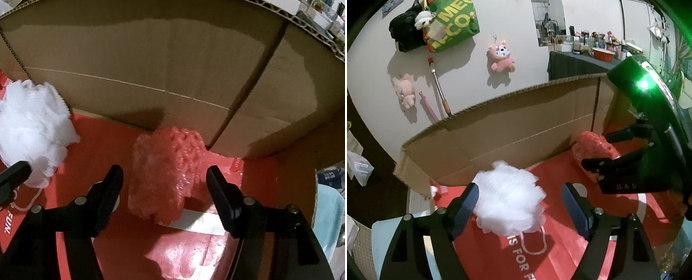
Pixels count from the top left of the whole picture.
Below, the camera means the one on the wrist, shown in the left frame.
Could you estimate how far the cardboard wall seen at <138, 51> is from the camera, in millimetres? 78 mm.
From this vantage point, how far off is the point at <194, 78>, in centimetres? 9 cm.
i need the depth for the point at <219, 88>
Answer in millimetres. 88 mm.
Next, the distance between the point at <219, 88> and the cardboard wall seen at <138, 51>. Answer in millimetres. 51 mm.
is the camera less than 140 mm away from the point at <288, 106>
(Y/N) Y.
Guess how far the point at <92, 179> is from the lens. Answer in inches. 5 in.
